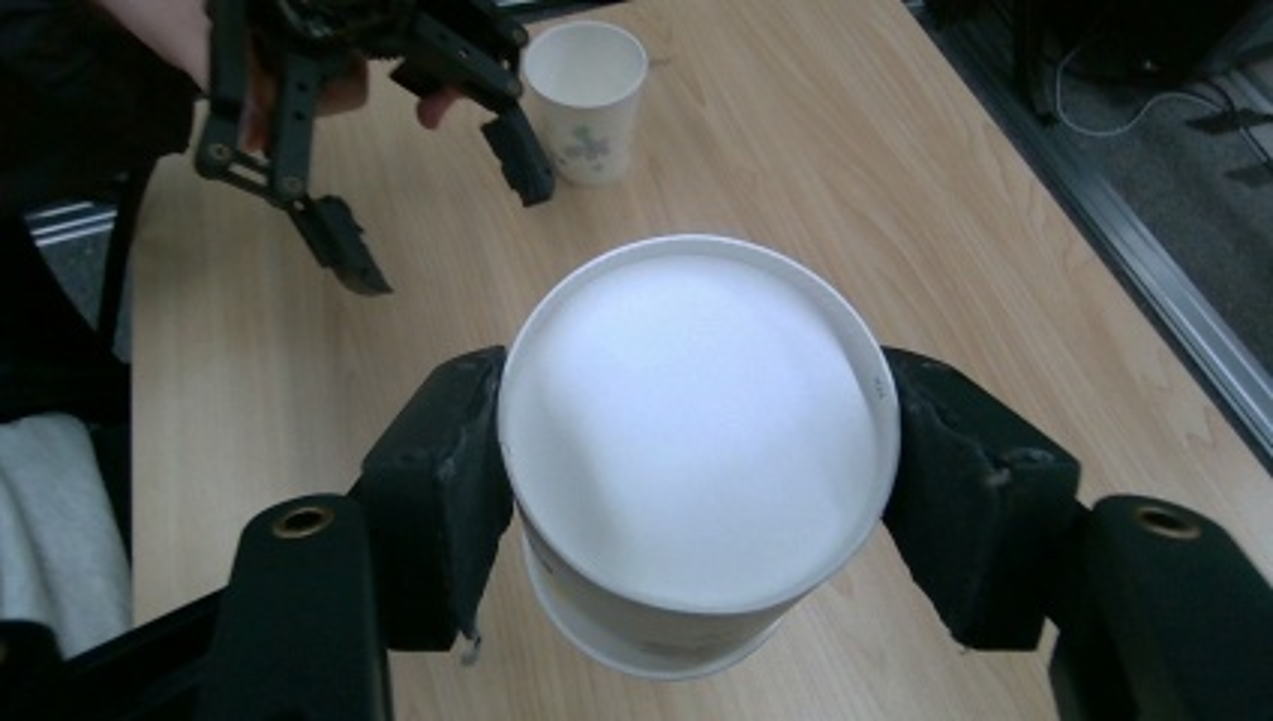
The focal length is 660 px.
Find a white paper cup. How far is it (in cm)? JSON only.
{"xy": [586, 58], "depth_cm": 41.7}
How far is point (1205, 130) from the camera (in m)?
1.337
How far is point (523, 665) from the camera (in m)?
0.319
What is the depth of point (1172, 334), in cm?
40.5
